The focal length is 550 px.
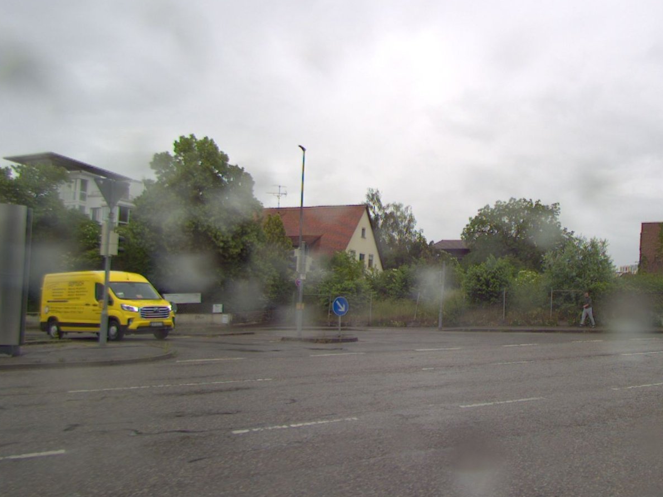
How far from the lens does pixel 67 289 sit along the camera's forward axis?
2168 cm

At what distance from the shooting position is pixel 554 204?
71830 millimetres

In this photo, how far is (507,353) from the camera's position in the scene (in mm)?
11950

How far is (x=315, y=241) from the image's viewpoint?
176ft

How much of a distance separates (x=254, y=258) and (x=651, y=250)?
147 feet

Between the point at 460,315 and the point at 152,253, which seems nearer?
the point at 460,315

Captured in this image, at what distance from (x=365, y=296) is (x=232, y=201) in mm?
9907

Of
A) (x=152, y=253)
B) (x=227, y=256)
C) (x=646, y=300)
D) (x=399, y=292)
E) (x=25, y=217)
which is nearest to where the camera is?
(x=25, y=217)

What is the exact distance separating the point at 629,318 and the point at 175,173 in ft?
86.3

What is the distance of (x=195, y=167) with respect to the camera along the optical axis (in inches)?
1353

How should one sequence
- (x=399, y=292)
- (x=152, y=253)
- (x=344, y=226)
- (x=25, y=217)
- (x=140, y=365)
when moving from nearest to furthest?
(x=140, y=365) < (x=25, y=217) < (x=399, y=292) < (x=152, y=253) < (x=344, y=226)

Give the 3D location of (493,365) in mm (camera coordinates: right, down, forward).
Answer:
(3071, 2131, 10009)

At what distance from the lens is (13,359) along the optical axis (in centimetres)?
1106

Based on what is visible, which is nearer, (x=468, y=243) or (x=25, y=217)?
(x=25, y=217)

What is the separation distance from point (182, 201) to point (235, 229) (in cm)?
346

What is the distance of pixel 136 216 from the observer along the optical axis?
34.1 meters

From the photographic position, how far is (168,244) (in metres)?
33.1

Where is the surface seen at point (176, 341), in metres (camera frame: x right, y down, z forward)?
(-3.92, 2.33, 14.77)

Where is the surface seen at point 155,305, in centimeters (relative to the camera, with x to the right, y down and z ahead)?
(-606, 197, 2025)

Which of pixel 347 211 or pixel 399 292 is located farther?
pixel 347 211

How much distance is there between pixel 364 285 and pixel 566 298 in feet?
39.0

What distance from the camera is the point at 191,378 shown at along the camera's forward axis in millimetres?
8785

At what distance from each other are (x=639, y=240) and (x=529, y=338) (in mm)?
50767
